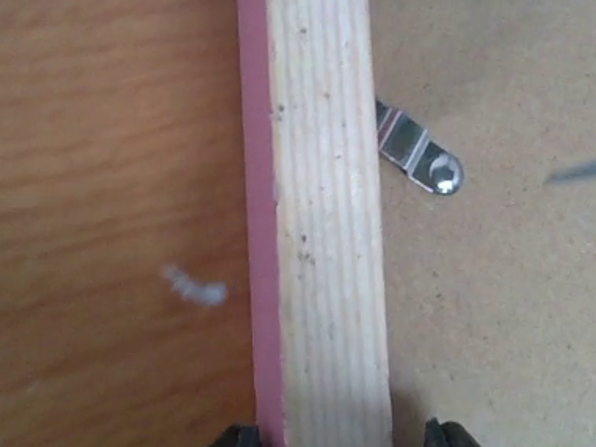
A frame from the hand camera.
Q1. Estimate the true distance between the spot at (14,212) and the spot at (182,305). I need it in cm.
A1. ~2.8 centimetres.

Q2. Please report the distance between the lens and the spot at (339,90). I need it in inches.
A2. ~3.5 inches.

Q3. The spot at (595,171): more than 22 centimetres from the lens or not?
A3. No.

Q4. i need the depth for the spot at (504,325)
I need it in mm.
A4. ~108 millimetres.

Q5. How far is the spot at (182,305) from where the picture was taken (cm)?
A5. ~9.6 centimetres.

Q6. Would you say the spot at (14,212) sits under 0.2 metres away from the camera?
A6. Yes.

